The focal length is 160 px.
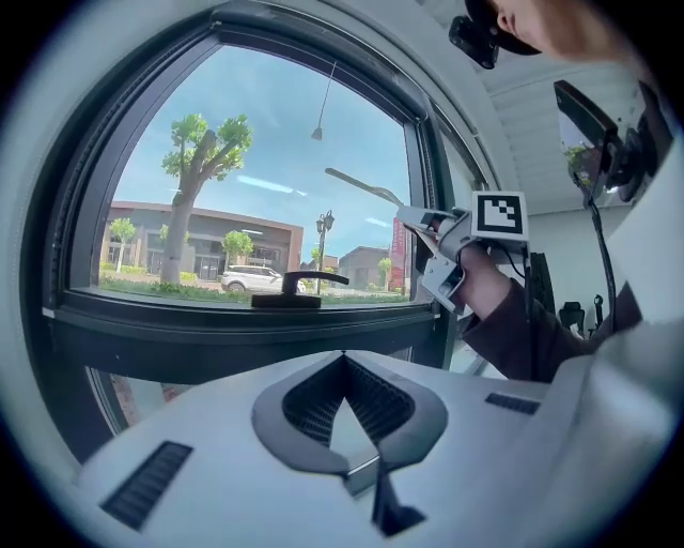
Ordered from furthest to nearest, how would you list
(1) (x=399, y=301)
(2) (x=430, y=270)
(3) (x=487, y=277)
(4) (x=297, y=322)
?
(1) (x=399, y=301) > (4) (x=297, y=322) > (2) (x=430, y=270) > (3) (x=487, y=277)

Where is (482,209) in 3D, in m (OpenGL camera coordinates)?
(0.163, 0.074, -0.145)

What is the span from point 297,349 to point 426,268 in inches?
8.86

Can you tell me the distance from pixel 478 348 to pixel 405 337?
0.743 ft

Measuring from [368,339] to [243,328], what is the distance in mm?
227

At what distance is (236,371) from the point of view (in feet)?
0.596

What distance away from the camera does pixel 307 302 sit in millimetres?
278

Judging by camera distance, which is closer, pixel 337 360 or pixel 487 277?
pixel 337 360

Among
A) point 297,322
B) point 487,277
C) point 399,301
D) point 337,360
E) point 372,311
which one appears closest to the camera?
point 337,360

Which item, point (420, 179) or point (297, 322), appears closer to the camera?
point (297, 322)

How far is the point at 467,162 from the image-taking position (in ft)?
4.389

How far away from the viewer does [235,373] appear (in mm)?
181

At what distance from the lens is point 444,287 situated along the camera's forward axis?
7.30 inches

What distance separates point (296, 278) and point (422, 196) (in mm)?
482

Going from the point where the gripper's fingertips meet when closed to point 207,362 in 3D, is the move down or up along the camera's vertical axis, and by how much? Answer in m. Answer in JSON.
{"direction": "down", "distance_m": 0.065}

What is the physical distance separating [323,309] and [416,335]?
0.285 m

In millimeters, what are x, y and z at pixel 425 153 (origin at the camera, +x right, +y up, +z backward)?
(304, 434, -467)

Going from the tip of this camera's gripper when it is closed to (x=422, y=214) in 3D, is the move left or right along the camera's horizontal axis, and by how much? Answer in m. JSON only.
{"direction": "right", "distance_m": 0.111}

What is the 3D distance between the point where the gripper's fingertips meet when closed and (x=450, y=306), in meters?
0.139

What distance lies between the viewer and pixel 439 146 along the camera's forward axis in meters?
0.470

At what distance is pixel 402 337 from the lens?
1.211ft

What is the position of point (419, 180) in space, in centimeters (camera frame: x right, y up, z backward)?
(26.9, 32.3, -48.4)

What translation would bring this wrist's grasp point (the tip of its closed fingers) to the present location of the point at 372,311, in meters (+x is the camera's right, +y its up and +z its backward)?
(0.057, -0.029, -0.226)

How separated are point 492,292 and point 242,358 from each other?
13.07 inches

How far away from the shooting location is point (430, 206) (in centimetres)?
45.9

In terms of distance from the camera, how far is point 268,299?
0.243m

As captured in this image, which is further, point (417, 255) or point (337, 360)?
point (417, 255)
